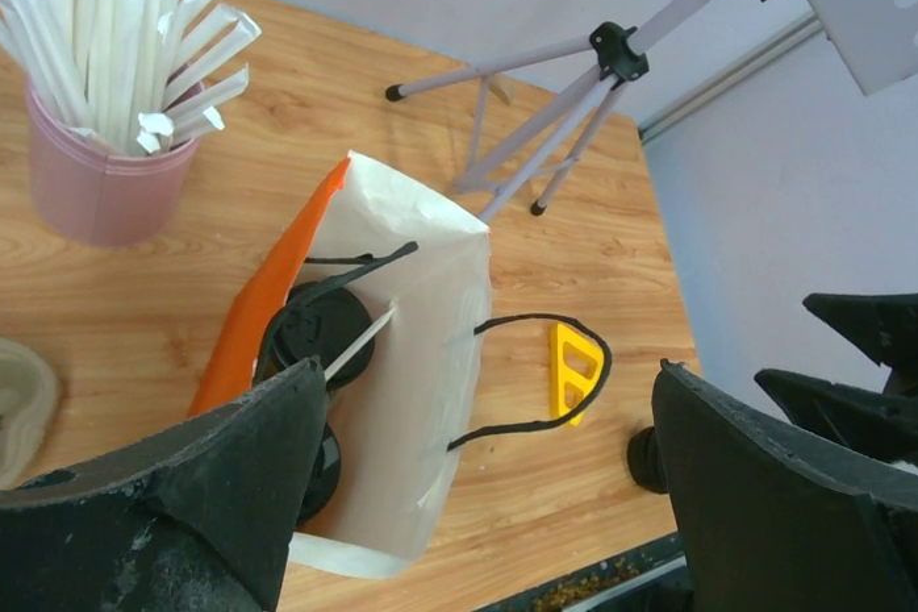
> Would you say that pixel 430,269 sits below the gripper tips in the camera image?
no
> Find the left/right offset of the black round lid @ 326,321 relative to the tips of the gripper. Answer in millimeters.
left: 134mm
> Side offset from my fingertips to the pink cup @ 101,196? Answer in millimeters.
left: 280mm
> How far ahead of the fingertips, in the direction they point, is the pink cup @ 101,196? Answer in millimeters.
229mm
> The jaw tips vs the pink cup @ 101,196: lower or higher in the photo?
lower
